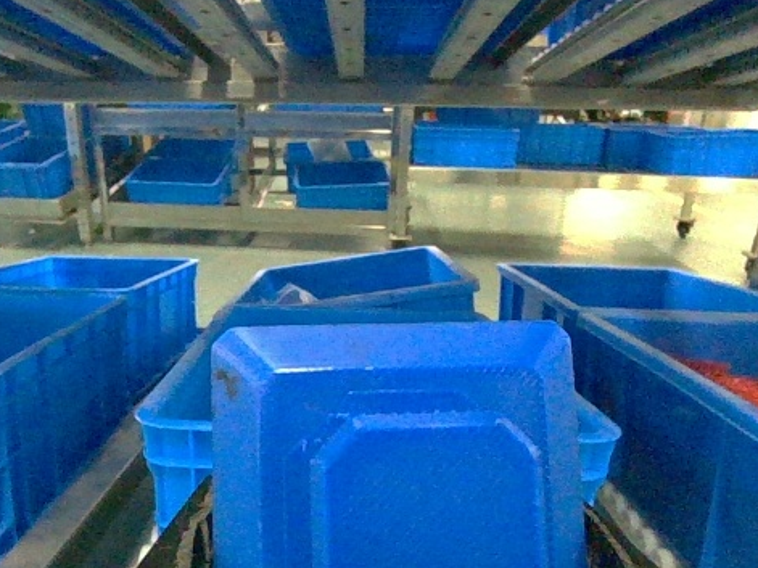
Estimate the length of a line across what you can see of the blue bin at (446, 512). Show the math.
Physical size: about 4.0 cm
Opposite edges: (214, 520), (579, 508)
Size in the image = sqrt((579 - 214)^2 + (520 - 508)^2) = 365 px
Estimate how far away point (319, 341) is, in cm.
7.3
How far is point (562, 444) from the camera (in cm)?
7.0
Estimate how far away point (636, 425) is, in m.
0.68
